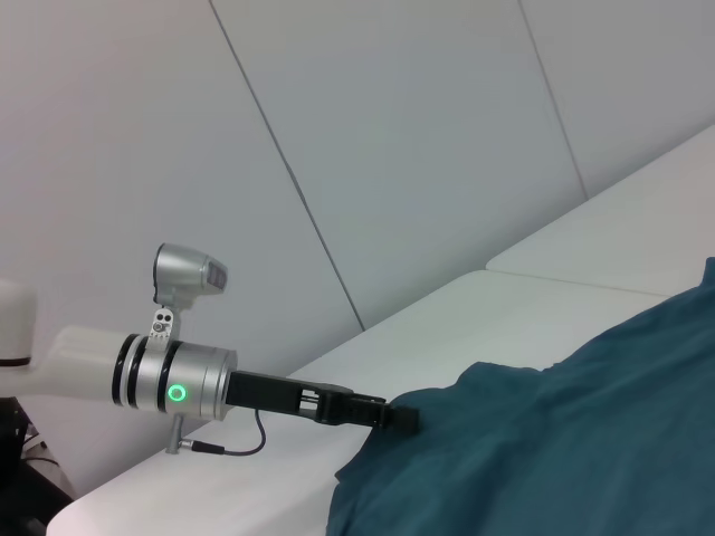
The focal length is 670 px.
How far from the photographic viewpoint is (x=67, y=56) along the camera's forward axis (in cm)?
74.0

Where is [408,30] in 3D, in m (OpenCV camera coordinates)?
(0.057, -0.310, 0.877)

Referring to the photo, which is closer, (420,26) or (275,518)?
(275,518)

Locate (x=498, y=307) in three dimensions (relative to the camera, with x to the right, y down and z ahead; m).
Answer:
(0.150, 0.040, 0.752)

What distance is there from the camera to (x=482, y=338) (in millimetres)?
696

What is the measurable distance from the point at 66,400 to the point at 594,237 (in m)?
0.655

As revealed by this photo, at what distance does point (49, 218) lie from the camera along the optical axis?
75.7 cm

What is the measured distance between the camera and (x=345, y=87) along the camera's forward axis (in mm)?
858

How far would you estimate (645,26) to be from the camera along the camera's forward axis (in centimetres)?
100.1

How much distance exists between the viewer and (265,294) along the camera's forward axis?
0.858m

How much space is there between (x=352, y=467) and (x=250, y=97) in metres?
0.469

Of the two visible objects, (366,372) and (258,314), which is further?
(258,314)

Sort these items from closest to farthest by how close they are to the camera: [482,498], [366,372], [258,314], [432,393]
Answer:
1. [482,498]
2. [432,393]
3. [366,372]
4. [258,314]

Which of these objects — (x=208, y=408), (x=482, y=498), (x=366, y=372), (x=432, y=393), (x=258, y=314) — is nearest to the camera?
(x=482, y=498)

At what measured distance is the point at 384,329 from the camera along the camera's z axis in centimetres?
84.7

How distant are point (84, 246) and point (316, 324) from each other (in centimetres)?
29.6

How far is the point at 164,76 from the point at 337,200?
25.3cm

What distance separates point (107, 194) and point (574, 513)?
603 mm

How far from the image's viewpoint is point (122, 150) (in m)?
0.774

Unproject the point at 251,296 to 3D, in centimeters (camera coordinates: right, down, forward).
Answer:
(-14.1, 3.2, 85.3)

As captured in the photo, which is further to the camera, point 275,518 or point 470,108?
point 470,108

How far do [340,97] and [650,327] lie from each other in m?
0.480

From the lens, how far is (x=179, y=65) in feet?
2.564
